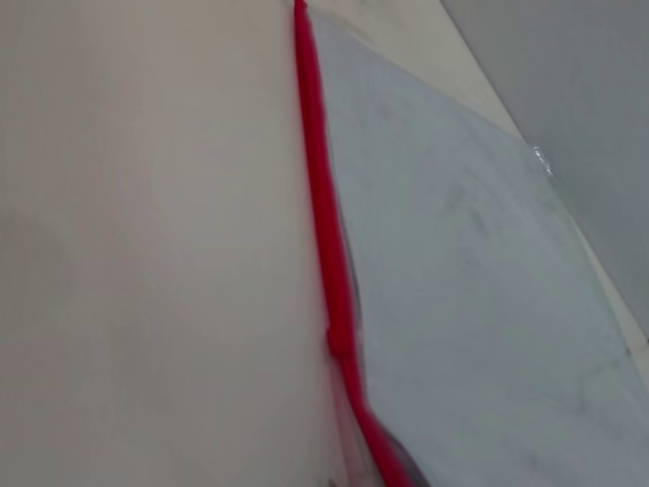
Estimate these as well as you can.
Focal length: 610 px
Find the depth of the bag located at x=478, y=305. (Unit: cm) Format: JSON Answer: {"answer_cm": 29.7}
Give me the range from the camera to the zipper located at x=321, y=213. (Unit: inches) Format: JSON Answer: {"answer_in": 10.3}
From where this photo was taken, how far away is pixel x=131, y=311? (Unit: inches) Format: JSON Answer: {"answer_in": 7.1}
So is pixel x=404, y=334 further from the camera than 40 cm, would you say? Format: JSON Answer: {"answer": false}
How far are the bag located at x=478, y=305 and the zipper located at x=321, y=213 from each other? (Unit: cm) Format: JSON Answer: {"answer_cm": 9.3}
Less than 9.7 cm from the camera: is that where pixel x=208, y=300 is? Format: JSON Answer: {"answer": false}
